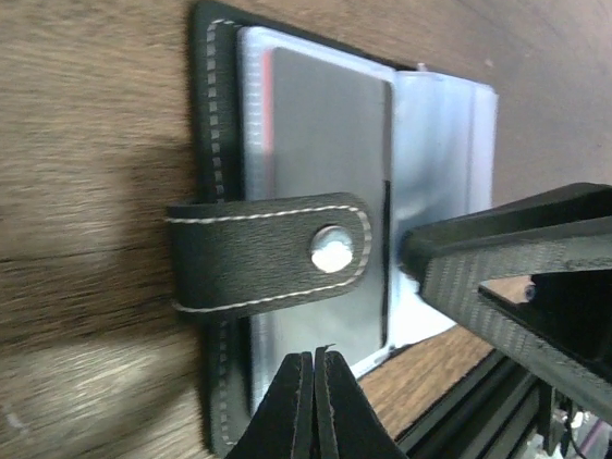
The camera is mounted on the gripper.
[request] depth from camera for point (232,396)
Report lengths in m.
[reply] 0.102 m
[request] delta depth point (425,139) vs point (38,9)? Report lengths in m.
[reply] 0.076 m
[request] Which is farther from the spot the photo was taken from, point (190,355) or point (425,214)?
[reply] point (425,214)
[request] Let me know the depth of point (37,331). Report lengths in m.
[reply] 0.074 m
